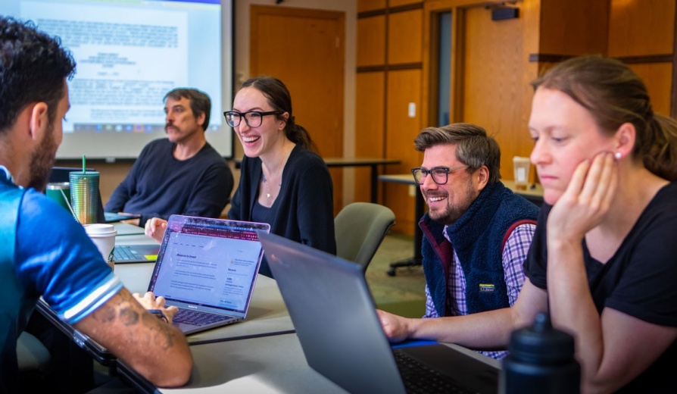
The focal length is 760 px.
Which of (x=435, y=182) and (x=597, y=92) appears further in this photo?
(x=435, y=182)

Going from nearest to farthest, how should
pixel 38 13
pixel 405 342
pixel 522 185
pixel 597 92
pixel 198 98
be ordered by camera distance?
1. pixel 597 92
2. pixel 405 342
3. pixel 198 98
4. pixel 522 185
5. pixel 38 13

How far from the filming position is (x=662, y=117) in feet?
4.46

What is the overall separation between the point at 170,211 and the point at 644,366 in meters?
2.84

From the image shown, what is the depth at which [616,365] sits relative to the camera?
1.24 metres

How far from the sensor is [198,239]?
1.83m

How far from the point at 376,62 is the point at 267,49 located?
1097mm

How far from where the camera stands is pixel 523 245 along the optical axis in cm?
180

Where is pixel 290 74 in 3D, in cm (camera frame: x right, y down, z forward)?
(-48, -121, 751)

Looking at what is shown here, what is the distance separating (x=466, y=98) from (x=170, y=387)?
18.5 feet

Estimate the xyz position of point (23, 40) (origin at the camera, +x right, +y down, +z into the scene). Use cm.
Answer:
(-54, -27, 129)

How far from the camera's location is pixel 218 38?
676 centimetres

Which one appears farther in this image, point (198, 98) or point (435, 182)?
point (198, 98)

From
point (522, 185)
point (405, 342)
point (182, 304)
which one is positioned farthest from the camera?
point (522, 185)

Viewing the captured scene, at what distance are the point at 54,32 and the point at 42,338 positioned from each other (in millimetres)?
4012

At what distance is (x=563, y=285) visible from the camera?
1.27 meters

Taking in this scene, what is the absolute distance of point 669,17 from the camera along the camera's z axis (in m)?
5.51

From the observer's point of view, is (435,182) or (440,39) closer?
(435,182)

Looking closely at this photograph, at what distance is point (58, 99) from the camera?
1.35 meters

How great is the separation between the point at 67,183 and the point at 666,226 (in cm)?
209

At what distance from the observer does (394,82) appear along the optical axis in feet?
24.2

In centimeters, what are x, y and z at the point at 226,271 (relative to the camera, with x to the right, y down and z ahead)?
(-27, 18, 179)

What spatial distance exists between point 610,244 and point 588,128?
0.77ft
